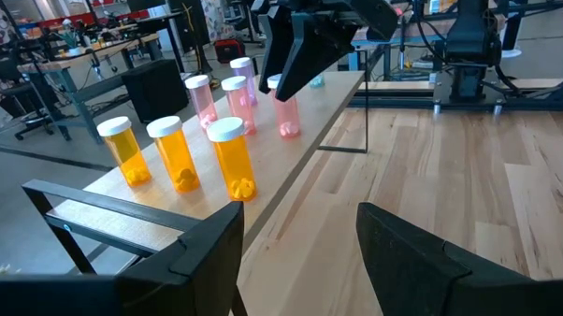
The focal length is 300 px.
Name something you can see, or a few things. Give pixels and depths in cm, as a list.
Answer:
- orange bottles [232,157]: 21.8 cm

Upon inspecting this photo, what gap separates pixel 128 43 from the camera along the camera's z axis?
3311 millimetres

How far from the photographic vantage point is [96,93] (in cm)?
291.5

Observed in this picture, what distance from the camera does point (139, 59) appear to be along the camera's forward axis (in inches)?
146.62

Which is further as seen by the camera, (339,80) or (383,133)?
(383,133)

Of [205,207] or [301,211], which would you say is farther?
[301,211]

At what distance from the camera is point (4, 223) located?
6.732 feet

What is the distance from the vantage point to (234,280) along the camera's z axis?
8.8cm

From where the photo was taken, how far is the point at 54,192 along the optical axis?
24.9 centimetres

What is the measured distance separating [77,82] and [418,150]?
11.574 feet

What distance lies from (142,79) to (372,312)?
9.892 ft

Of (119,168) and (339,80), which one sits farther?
(339,80)

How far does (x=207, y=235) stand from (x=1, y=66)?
4.171 metres

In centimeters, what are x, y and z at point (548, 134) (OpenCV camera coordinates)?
(45.0, -4.0, 50.9)

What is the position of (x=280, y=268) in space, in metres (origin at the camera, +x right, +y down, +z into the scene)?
(-0.002, 0.134, 0.362)

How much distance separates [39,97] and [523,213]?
12.667 ft

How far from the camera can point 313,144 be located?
0.310 m

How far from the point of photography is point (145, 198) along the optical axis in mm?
266
